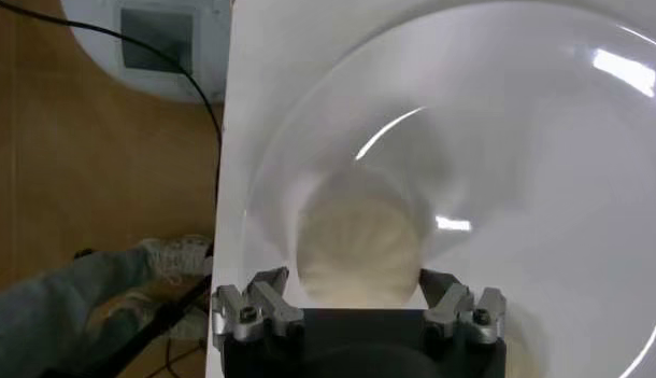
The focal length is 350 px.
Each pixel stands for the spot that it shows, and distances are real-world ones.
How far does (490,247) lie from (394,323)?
120 millimetres

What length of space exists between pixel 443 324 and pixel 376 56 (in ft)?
0.504

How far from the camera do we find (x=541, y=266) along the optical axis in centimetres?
23.2

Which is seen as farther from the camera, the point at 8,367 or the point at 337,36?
the point at 8,367

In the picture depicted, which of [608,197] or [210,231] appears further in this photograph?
[210,231]

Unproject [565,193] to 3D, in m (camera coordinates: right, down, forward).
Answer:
(0.154, 0.003, 0.224)

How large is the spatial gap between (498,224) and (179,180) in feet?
3.266

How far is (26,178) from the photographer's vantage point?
1.119m

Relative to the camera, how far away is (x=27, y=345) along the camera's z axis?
0.598m

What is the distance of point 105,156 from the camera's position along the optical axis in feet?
3.531

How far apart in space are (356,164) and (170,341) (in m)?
1.163

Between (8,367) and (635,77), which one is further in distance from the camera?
(8,367)

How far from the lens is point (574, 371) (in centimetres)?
23.7

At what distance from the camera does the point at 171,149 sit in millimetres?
1046

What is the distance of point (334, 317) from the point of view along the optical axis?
15.6 centimetres

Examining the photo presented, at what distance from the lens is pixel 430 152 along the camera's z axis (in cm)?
23.1

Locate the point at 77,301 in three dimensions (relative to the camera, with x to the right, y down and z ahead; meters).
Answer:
(-0.499, 0.223, 0.707)
